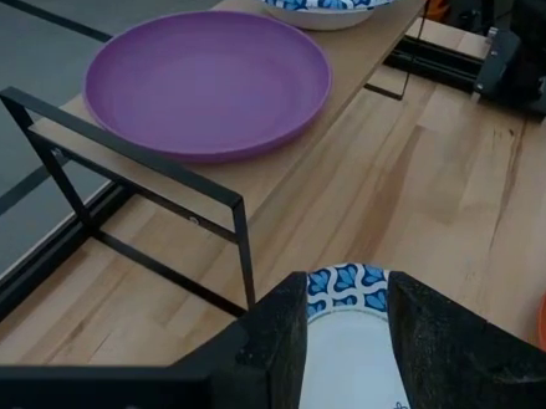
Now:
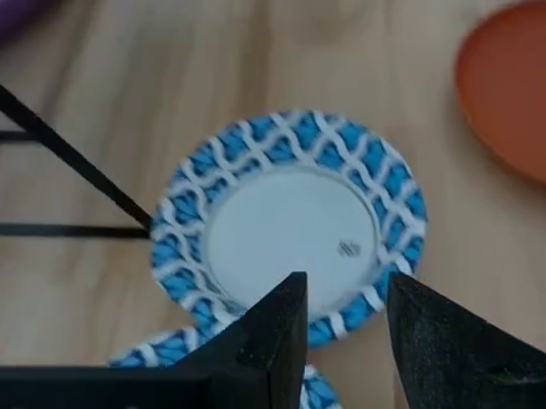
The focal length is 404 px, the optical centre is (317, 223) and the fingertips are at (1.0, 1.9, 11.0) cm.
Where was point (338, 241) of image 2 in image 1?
[396, 402]
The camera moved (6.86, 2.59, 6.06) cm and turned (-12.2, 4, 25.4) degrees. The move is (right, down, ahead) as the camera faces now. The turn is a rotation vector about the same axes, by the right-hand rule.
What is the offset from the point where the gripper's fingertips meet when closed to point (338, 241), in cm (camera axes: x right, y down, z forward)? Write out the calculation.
Match in image 1: (396, 402)
Lens distortion: small
With the camera's turn undone = (396, 402) rotated by (12.2, -4, -25.4) degrees = (410, 267)
Shift in x = 410 - 338 = 72 px
Pixels from centre = 410 - 317 = 93 px
Depth = (focal length * move right - pixels from centre * move ahead) / shift = (404 * 6.86 - 93 * 6.06) / 72 = (2771.44 - 563.58) / 72 = 2207.86 / 72 = 30.7 cm
Right of the camera = (x - centre x) * depth / focal length = (338 - 317) * 30.7 / 404 = 1.6 cm
Down from the camera = (y - centre y) * depth / focal length = (241 - 223) * 30.7 / 404 = 1.4 cm
Offset = (right, down, depth) - fingertips = (1.6, 1.4, 30.7) - (1.0, 1.9, 11.0) = (0.6, -0.5, 19.7) cm
Would closing now pinch that exact spot? no
